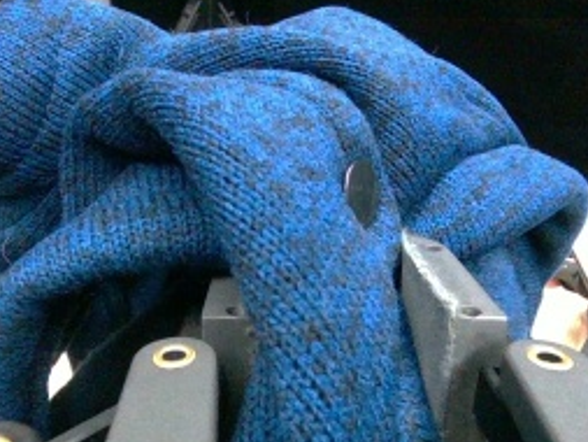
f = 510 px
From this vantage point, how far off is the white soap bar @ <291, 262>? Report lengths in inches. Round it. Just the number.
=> No white soap bar in view
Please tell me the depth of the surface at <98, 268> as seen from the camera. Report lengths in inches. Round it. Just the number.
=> 3
